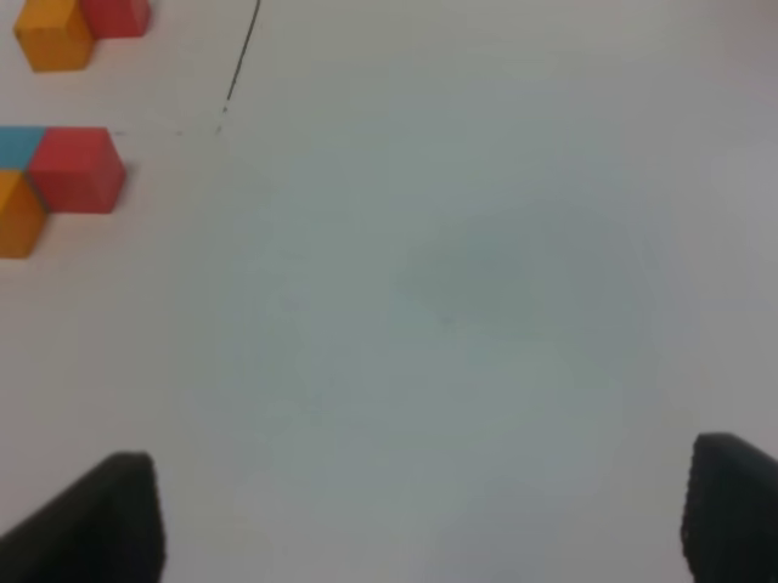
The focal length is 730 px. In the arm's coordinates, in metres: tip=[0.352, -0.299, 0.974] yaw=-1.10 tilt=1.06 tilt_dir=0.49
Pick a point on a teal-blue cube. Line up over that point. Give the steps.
Teal-blue cube: at (20, 142)
Where the gripper would land: below the picture
Gap right in the picture ≈ -0.223 m
Gap up in the picture ≈ 0.291 m
Picture right, in the arm's axes = (cos(yaw), sin(yaw)) = (cos(-1.10), sin(-1.10)) = (0.454, -0.891)
Picture up, in the arm's axes = (-sin(yaw), cos(yaw)) = (0.891, 0.454)
Move = gap right × picture right + gap up × picture up = -0.223 × (0.454, -0.891) + 0.291 × (0.891, 0.454) = (0.158, 0.331) m
Target = tip + move = (0.352, -0.299) + (0.158, 0.331) = (0.510, 0.032) m
Length of the move = √(0.158² + 0.331²) = 0.367 m
Lined up already (within 0.02 m)? 0.367 ≥ 0.02, so no
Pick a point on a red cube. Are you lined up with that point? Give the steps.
Red cube: at (77, 173)
Where the gripper would land: below the picture
Gap right in the picture ≈ -0.184 m
Gap up in the picture ≈ 0.267 m
Picture right, in the arm's axes = (cos(yaw), sin(yaw)) = (cos(-1.10), sin(-1.10)) = (0.454, -0.891)
Picture up, in the arm's axes = (-sin(yaw), cos(yaw)) = (0.891, 0.454)
Move = gap right × picture right + gap up × picture up = -0.184 × (0.454, -0.891) + 0.267 × (0.891, 0.454) = (0.154, 0.285) m
Target = tip + move = (0.352, -0.299) + (0.154, 0.285) = (0.506, -0.014) m
Length of the move = √(0.154² + 0.285²) = 0.324 m
Lined up (within 0.02 m)? 0.324 ≥ 0.02, so no
